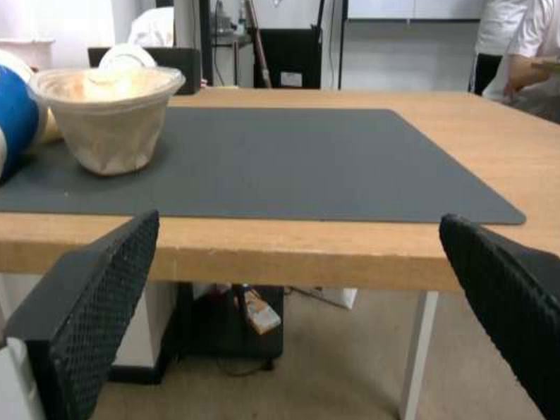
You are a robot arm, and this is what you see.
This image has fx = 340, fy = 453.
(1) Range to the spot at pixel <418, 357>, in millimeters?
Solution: 917 mm, roughly.
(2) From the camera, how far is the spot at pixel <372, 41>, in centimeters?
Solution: Close to 272.2 cm.
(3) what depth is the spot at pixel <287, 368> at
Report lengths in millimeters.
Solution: It's 1175 mm away.
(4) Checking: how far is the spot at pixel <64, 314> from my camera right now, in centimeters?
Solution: Estimated at 6.8 cm.
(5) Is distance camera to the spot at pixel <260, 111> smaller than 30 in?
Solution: Yes.
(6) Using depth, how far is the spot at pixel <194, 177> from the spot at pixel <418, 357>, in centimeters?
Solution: 80.9 cm or so.
